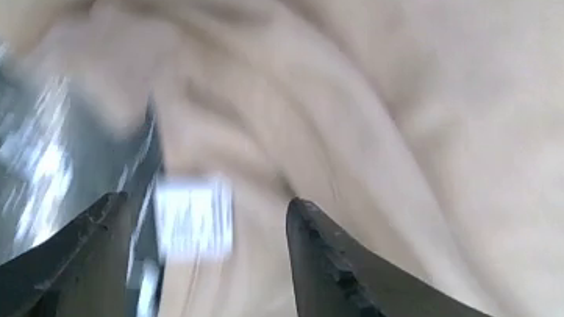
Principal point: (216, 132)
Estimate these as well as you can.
- Estimate the white care label's position minus the fingertip point, component-wise along the camera axes x forward, y left, z up, in inches.
= (4.3, 0.3, -0.8)
